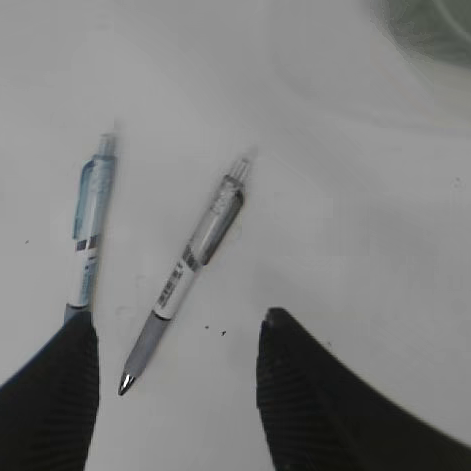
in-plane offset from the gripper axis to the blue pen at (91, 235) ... left 4.3 cm, then down 4.3 cm
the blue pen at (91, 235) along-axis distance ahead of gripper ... 14.0 cm
